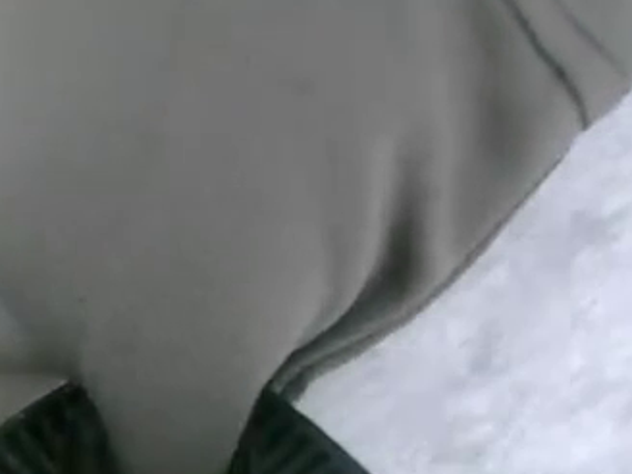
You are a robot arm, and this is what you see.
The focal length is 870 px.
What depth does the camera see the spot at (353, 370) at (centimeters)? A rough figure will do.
Close to 16 cm.
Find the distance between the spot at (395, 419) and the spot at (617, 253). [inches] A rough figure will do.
It comes to 2 in.
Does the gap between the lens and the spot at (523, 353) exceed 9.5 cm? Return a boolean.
True
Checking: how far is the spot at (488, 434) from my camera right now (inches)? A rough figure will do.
Approximately 7 in.
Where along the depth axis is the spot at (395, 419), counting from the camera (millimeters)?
I'd estimate 169 mm.
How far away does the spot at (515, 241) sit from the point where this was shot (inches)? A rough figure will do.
I'd estimate 6 in.
